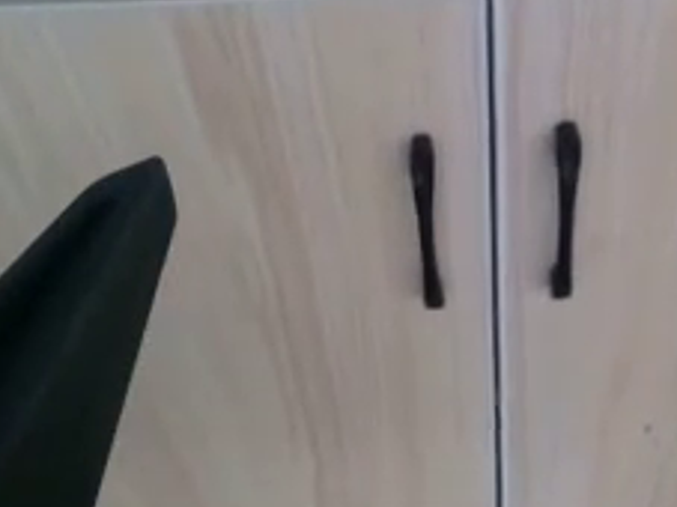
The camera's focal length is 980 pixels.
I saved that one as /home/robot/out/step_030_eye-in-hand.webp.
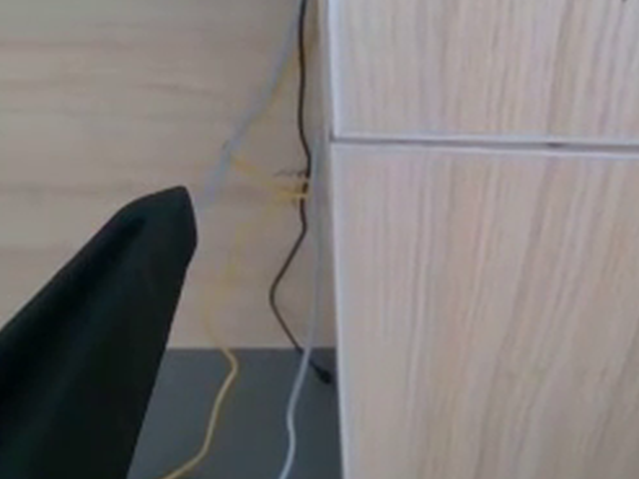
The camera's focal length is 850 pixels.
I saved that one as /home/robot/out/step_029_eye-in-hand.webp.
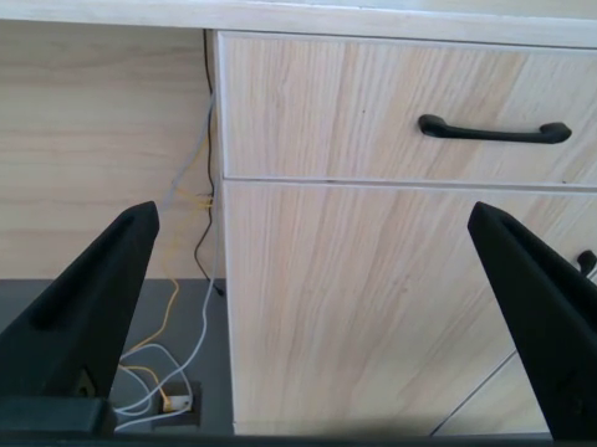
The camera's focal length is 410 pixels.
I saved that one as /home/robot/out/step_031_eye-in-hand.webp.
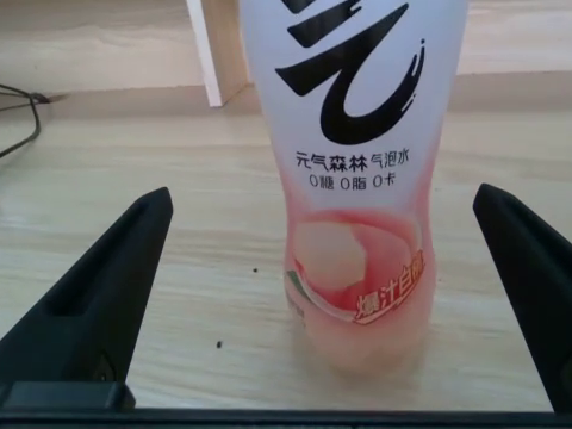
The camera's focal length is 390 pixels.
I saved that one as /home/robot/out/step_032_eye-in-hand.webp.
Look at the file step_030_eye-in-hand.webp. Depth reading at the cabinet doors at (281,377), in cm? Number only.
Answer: 71.0
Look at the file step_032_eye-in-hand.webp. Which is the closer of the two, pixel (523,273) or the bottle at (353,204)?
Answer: pixel (523,273)
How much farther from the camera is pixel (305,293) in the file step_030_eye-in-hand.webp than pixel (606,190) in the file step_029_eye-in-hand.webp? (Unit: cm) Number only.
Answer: 24.4
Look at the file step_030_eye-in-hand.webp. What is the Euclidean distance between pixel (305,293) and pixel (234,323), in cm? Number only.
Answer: 6.0
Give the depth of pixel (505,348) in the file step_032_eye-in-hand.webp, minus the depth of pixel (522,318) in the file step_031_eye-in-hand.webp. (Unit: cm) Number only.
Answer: 6.5
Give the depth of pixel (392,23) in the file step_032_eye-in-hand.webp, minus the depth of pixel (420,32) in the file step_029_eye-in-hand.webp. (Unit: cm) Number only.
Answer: -23.8
